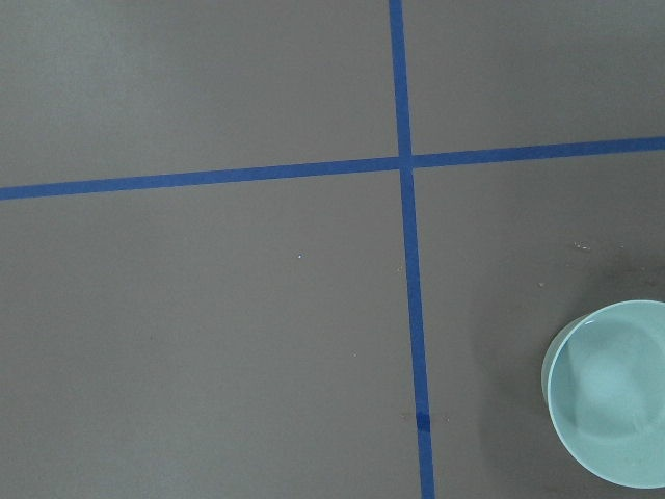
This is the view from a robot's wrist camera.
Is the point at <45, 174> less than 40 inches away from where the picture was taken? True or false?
true
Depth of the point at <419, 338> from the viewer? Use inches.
14.6
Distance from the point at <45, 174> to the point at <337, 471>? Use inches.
13.2
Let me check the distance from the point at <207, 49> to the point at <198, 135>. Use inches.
2.8
